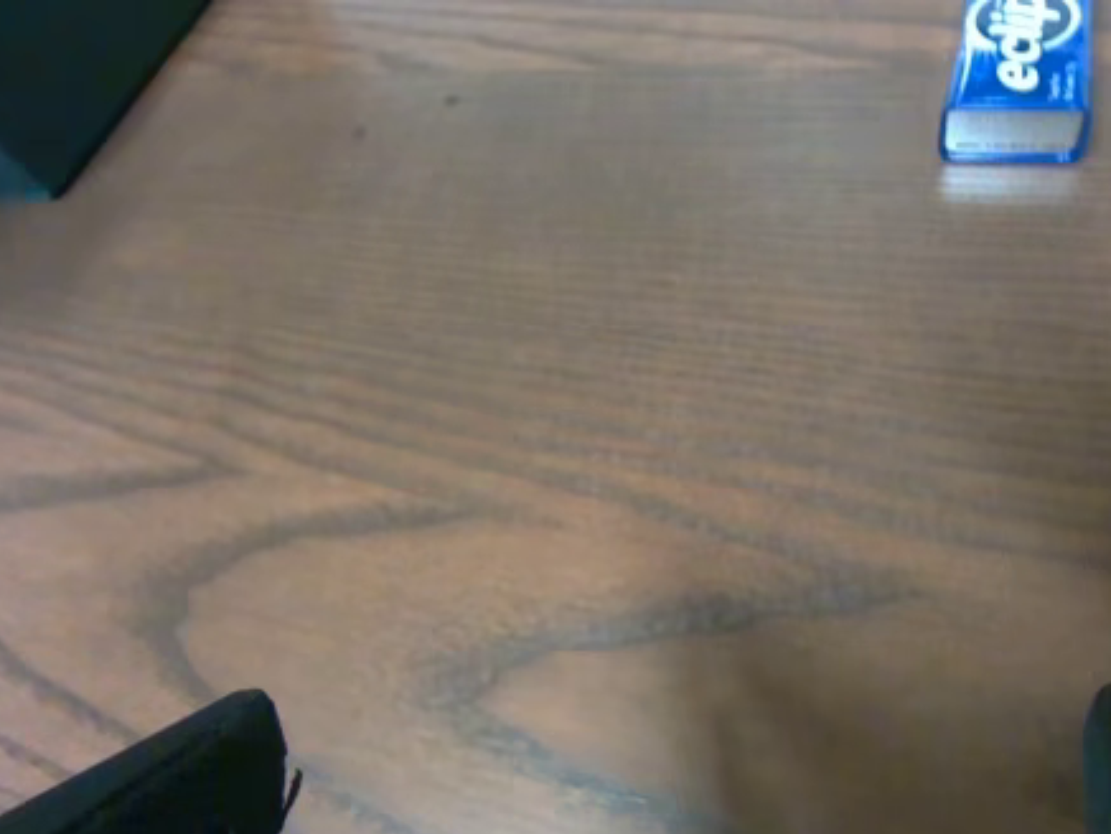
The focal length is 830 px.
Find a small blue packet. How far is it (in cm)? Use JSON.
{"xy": [1018, 118], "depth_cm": 22.6}
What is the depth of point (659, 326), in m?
0.238
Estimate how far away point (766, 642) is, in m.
0.187
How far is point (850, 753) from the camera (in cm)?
17.2
